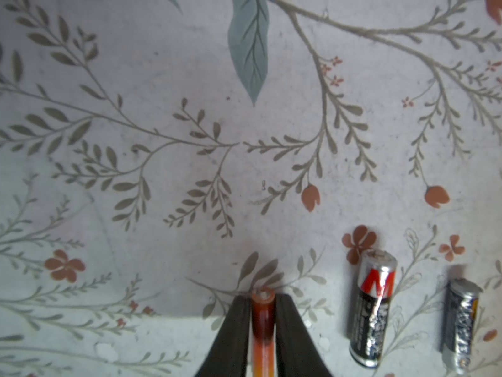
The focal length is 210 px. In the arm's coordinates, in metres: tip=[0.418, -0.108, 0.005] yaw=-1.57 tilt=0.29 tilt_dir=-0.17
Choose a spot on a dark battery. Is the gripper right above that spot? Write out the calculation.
Dark battery: pixel (465, 291)
Going straight down, the gripper lands at: (268, 302)
Gap right in the picture ≈ 0.090 m
Gap up in the picture ≈ 0.006 m
Picture right, in the arm's axes = (cos(yaw), sin(yaw)) = (cos(-1.57), sin(-1.57)) = (0.001, -1.000)
Picture up, in the arm's axes = (-sin(yaw), cos(yaw)) = (1.000, 0.001)
Move = gap right * picture right + gap up * picture up = 0.090 * (0.001, -1.000) + 0.006 * (1.000, 0.001) = (0.006, -0.090) m
Goal = tip + move = (0.418, -0.108) + (0.006, -0.090) = (0.424, -0.198) m
Distance to move = sqrt(0.006^2 + (-0.090)^2) = 0.090 m
Lined up (within 0.02 m)? 0.090 >= 0.02, so no
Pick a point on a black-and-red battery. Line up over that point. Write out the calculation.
Black-and-red battery: pixel (379, 263)
Going straight down, the gripper lands at: (268, 302)
Gap right in the picture ≈ 0.047 m
Gap up in the picture ≈ 0.021 m
Picture right, in the arm's axes = (cos(yaw), sin(yaw)) = (cos(-1.57), sin(-1.57)) = (0.001, -1.000)
Picture up, in the arm's axes = (-sin(yaw), cos(yaw)) = (1.000, 0.001)
Move = gap right * picture right + gap up * picture up = 0.047 * (0.001, -1.000) + 0.021 * (1.000, 0.001) = (0.021, -0.047) m
Goal = tip + move = (0.418, -0.108) + (0.021, -0.047) = (0.439, -0.155) m
Distance to move = sqrt(0.021^2 + (-0.047)^2) = 0.051 m
Lined up to begin with (within 0.02 m)? 0.051 >= 0.02, so no
